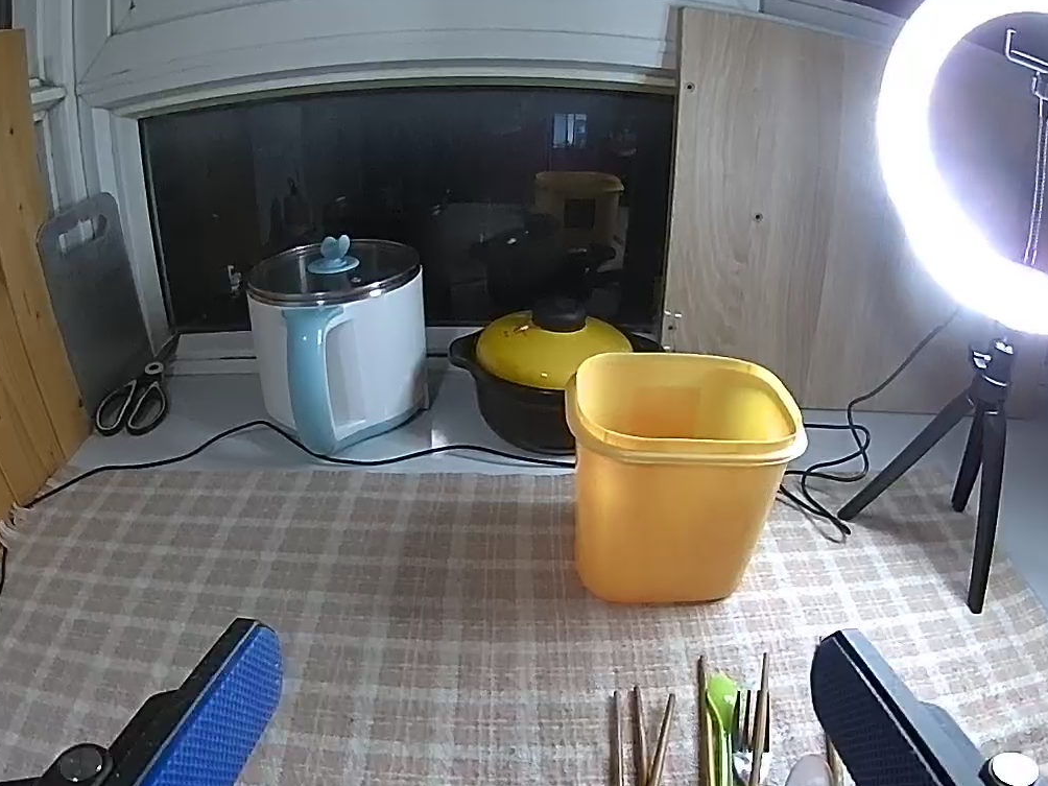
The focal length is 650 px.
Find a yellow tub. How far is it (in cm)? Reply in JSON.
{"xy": [656, 516], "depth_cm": 37.6}
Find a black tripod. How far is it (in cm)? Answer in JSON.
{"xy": [993, 364], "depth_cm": 38.4}
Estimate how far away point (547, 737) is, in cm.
34.0
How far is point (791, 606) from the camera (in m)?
0.428
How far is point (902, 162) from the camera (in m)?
0.356
